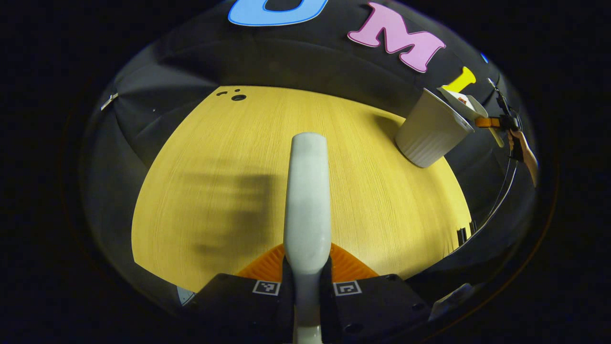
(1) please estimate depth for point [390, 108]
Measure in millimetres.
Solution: 610
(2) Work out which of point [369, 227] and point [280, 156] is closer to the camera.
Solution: point [369, 227]
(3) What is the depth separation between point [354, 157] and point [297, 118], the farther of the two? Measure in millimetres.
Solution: 60
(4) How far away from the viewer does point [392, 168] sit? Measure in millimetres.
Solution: 384
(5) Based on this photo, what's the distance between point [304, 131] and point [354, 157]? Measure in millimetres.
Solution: 159
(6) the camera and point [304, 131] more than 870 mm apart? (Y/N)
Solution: N
